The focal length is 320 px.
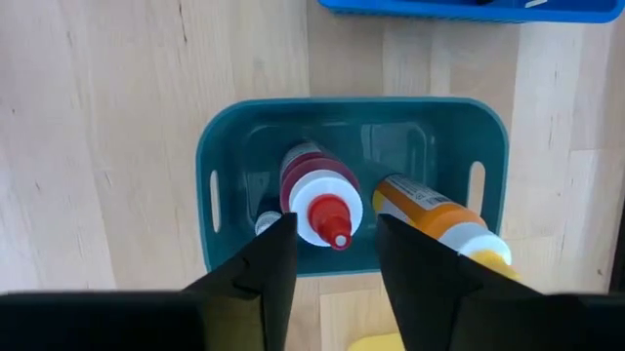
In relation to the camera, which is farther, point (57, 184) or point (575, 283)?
point (575, 283)

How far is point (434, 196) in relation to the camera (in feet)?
0.542

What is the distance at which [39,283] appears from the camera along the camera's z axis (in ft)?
0.695

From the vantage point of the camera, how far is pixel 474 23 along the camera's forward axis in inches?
8.06

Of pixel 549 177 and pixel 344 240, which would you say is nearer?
pixel 344 240

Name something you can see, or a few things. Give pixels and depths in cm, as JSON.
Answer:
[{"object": "teal tray", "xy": [224, 155], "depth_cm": 18.0}, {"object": "red bottle", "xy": [317, 203], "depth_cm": 11.2}]

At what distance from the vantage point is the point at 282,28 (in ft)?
0.635

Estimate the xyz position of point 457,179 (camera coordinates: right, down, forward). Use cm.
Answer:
(9.1, 0.4, 19.8)

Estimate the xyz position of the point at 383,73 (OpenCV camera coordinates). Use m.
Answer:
(0.046, -0.065, 0.206)

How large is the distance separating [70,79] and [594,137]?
35.5 centimetres

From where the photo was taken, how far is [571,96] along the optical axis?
22.2 cm

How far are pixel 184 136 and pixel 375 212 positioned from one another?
13.5 cm

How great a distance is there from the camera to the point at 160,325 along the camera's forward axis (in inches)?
1.32

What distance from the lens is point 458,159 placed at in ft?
0.641

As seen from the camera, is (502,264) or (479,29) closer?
(502,264)

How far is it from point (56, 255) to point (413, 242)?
0.237 metres

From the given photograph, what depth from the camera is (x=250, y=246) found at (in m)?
0.078

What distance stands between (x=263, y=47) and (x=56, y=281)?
0.208 meters
